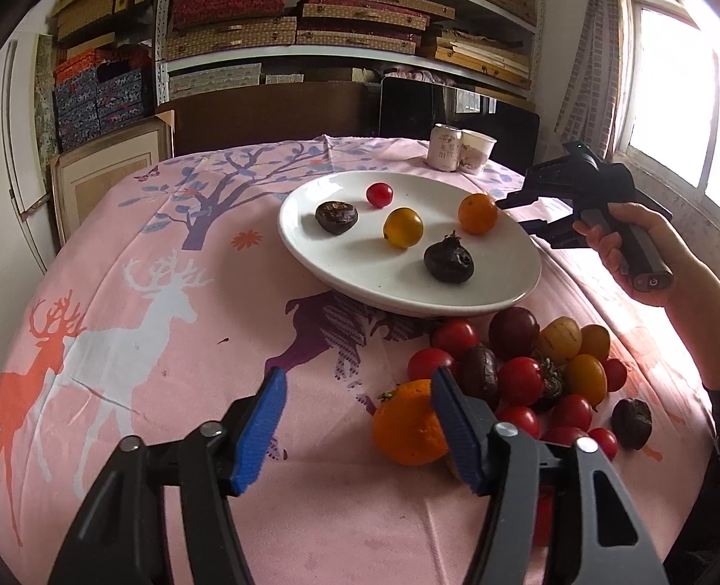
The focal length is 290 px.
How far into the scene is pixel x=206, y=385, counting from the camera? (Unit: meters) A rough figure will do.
The camera is separated from pixel x=206, y=385 by 0.16 m.
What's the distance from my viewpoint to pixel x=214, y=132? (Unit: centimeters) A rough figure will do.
Along the camera's viewing axis, pixel x=214, y=132 is 95 cm out.
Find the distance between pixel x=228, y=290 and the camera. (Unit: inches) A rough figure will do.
Relative to the camera, pixel x=228, y=290 sits at a depth of 9 in.
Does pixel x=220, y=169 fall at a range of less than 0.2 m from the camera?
no
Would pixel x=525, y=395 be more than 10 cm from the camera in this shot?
yes
